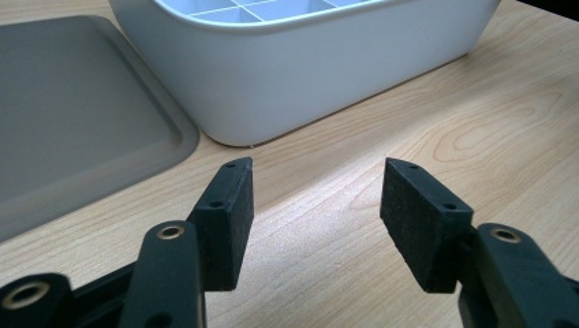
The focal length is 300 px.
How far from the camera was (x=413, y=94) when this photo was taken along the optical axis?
0.805 feet

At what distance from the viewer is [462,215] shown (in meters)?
0.067

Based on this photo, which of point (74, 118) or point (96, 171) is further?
point (74, 118)

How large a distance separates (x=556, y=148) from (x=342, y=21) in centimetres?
18.7

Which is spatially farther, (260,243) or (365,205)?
(365,205)

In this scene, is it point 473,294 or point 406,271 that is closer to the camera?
point 473,294

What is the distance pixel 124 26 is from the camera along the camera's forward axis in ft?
0.787

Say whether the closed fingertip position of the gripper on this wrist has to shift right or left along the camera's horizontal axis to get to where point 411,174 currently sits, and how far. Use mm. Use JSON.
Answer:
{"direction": "right", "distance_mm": 26}

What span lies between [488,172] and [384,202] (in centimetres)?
13.1

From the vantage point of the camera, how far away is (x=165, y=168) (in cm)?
17.0

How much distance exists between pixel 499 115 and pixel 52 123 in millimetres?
320

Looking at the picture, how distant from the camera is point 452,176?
0.184 metres

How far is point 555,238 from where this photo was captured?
0.159 meters

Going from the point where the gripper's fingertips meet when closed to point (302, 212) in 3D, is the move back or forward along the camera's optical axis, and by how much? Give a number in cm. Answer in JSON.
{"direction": "forward", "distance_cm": 4.4}

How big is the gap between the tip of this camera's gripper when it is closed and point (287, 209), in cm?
4.9

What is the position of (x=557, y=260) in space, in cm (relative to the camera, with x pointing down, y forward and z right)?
(4.9, 15.0, 13.6)

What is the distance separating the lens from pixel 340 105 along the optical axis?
0.212 meters

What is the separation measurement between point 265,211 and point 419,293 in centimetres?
8.3

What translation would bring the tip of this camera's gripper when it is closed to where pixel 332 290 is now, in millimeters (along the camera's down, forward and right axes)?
(48, 18, 9)

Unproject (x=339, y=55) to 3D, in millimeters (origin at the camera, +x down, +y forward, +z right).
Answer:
(-63, 171, 29)

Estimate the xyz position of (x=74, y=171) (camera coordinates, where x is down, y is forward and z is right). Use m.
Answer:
(0.004, 0.162, -0.119)

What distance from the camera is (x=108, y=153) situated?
0.564ft

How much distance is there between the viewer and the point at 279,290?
5.10 inches

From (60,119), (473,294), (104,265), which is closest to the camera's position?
(473,294)

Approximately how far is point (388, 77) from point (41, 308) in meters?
0.231

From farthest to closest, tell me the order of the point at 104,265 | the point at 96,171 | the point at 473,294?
the point at 96,171, the point at 104,265, the point at 473,294

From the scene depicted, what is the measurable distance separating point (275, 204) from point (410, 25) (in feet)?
0.483
